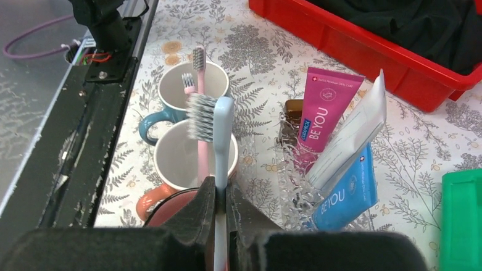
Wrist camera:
Query: Horizontally speaking, is the mug near (170, 89) right of the tool tip? Return a boolean.
Result: False
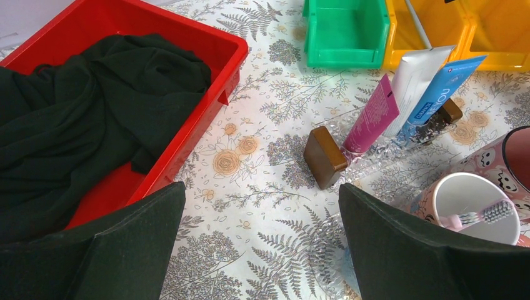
Query: Horizontally speaking, is the mug near (462, 193) right of the tool tip? Return a boolean.
Result: True
